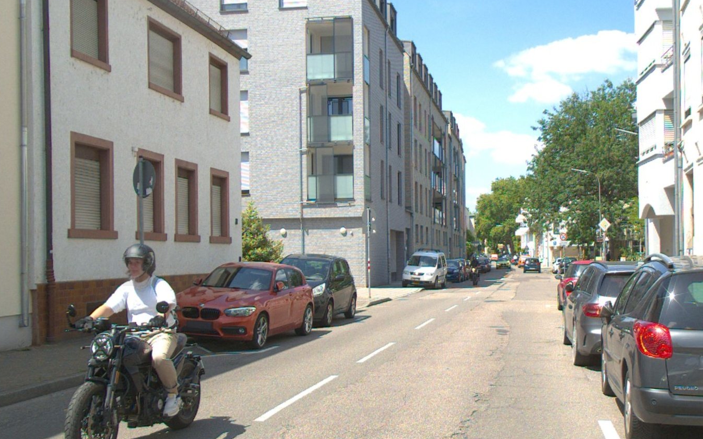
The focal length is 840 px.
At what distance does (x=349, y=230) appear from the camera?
4091cm

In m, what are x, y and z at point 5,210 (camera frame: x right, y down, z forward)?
(-5.50, -0.12, 13.83)

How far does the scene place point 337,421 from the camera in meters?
7.37

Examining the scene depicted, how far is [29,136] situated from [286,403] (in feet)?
26.9

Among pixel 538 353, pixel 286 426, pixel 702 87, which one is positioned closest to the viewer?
pixel 286 426

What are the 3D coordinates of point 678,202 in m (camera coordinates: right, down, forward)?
(9.75, -0.50, 24.55)

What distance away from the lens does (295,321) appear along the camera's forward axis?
17016mm

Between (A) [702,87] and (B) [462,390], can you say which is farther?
(A) [702,87]

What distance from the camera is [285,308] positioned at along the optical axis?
1623 centimetres

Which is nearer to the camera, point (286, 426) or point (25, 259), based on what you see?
point (286, 426)

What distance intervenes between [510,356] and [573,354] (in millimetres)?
1016

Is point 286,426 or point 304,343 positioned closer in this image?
point 286,426

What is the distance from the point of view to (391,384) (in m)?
9.41

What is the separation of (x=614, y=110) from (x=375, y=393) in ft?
243

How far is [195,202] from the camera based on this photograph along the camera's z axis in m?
21.0

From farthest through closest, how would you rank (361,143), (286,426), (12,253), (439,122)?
1. (439,122)
2. (361,143)
3. (12,253)
4. (286,426)

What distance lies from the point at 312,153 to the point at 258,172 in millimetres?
2915

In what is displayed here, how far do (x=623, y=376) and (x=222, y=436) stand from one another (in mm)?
3617

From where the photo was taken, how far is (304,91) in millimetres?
41471

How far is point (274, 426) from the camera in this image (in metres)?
7.38

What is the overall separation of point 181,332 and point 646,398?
156 inches

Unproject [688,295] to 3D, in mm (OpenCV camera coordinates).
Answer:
(2556, 545, 6205)

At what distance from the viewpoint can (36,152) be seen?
14.5m
